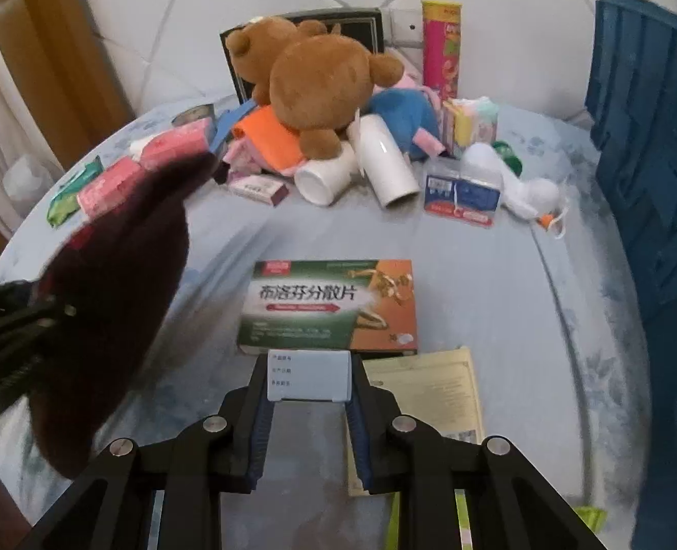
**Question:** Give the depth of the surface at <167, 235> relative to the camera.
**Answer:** Approximately 5.9 inches

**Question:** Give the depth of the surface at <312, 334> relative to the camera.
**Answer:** Approximately 9.4 inches

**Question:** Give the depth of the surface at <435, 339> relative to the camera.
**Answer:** Approximately 9.7 inches

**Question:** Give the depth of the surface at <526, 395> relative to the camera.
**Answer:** Approximately 8.2 inches

